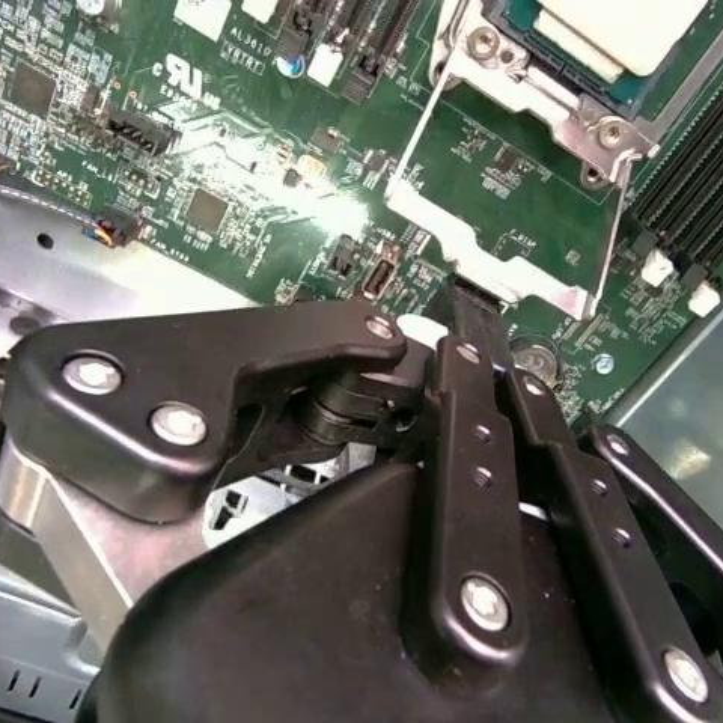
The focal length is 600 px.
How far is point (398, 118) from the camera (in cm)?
17.9
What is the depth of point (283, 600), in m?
0.061
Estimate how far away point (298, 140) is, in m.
0.182
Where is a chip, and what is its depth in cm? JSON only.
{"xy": [32, 89], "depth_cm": 17.5}
